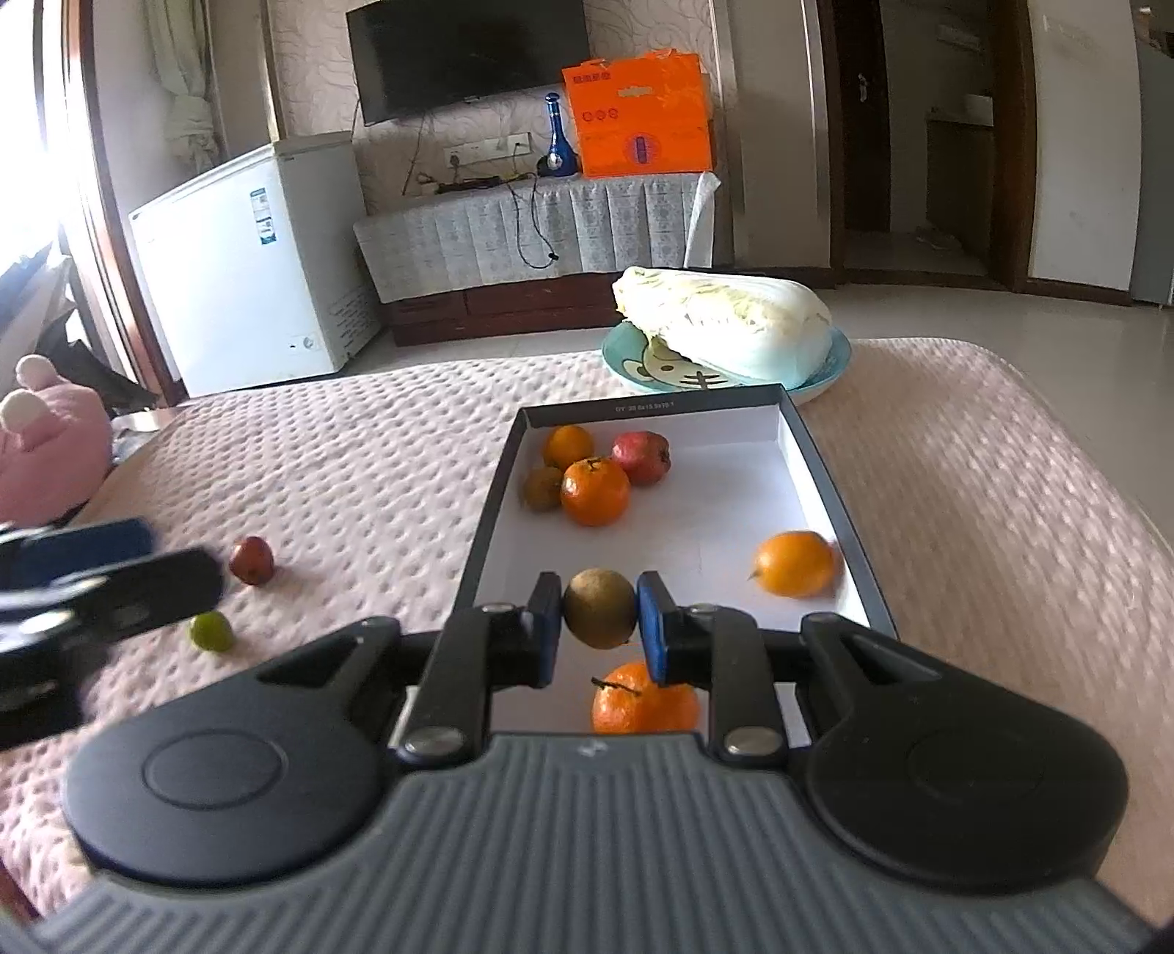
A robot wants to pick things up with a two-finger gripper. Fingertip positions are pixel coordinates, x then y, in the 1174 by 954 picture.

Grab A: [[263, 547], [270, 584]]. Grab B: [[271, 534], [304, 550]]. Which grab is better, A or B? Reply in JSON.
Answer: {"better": "A", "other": "misses"}

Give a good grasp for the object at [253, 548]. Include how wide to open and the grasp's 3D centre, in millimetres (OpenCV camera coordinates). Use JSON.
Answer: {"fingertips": [[211, 595], [305, 549]], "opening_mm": 78, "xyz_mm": [-223, 81, 300]}

